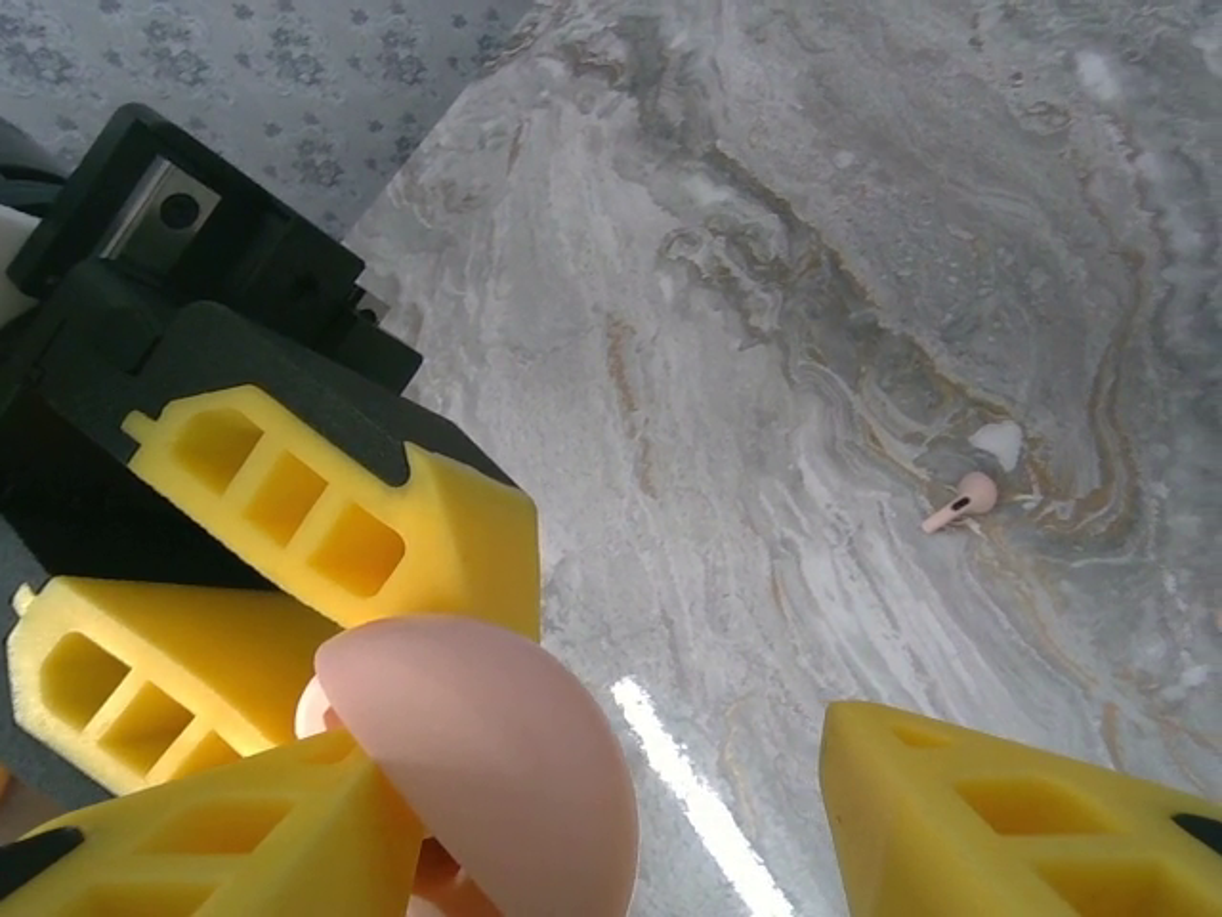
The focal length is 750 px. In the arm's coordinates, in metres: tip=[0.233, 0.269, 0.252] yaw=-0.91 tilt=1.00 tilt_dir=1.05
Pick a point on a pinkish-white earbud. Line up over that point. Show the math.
Pinkish-white earbud: at (963, 505)
Where the gripper would land: (622, 741)
Gap right in the image ~ 0.028 m
Gap up in the image ~ 0.103 m
Image right, in the arm's axes = (cos(yaw), sin(yaw)) = (cos(-0.91), sin(-0.91)) = (0.614, -0.790)
Image up, in the arm's axes = (-sin(yaw), cos(yaw)) = (0.790, 0.614)
Move = gap right * image right + gap up * image up = 0.028 * (0.614, -0.790) + 0.103 * (0.790, 0.614) = (0.099, 0.041) m
Goal = tip + move = (0.233, 0.269) + (0.099, 0.041) = (0.332, 0.310) m
Length of the move = sqrt(0.099**2 + 0.041**2) = 0.107 m
Lined up already (within 0.02 m)? 0.107 >= 0.02, so no
